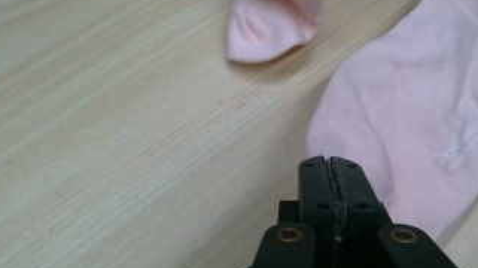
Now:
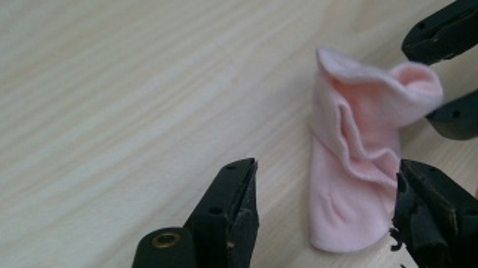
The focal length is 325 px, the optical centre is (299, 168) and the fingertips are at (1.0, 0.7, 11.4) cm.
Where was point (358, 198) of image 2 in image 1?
[271, 15]
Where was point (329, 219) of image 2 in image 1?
[244, 34]
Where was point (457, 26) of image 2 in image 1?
out of view
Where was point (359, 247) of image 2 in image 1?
[270, 56]
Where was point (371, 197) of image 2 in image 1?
[283, 13]
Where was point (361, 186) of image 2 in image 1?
[275, 4]
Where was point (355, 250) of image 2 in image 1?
[266, 59]
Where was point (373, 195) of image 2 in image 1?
[285, 12]
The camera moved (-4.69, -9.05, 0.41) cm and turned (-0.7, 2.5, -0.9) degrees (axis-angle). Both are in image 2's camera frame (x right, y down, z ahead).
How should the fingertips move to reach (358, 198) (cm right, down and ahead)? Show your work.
In image 1: (271, 15)
Lens distortion: small
Without the rotation = (271, 15) rotated by (0.7, -2.5, 0.9) degrees = (259, 9)
Parallax in y = 9 - 198 = -189 px
Pixels from centre = 9 - 168 = -159 px
Depth = (focal length × move down - pixels from centre × move ahead) / parallax = (325 × (-9.05) - (-159) × 0.41) / (-189) = (-2941.25 - (-65.19)) / (-189) = -2876.06 / (-189) = 15.2 cm
Right of the camera = (x - centre x) × depth / focal length = (358 - 299) × 15.2 / 325 = 2.8 cm
Down from the camera = (y - centre y) × depth / focal length = (198 - 168) × 15.2 / 325 = 1.4 cm
From the fingertips = (right, down, depth) - fingertips = (2.8, 1.4, 15.2) - (1.0, 0.7, 11.4) = (1.8, 0.7, 3.8) cm
Between the fingers? no
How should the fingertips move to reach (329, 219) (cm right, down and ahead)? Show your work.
In image 1: (244, 34)
Lens distortion: small
Without the rotation = (244, 34) rotated by (0.7, -2.5, 0.9) degrees = (231, 27)
Parallax in y = 27 - 219 = -192 px
Pixels from centre = 27 - 168 = -141 px
Depth = (focal length × move down - pixels from centre × move ahead) / parallax = (325 × (-9.05) - (-141) × 0.41) / (-192) = (-2941.25 - (-57.81)) / (-192) = -2883.44 / (-192) = 15.0 cm
Right of the camera = (x - centre x) × depth / focal length = (329 - 299) × 15.0 / 325 = 1.4 cm
Down from the camera = (y - centre y) × depth / focal length = (219 - 168) × 15.0 / 325 = 2.4 cm
From the fingertips = (right, down, depth) - fingertips = (1.4, 2.4, 15.0) - (1.0, 0.7, 11.4) = (0.4, 1.7, 3.6) cm
Between the fingers? no
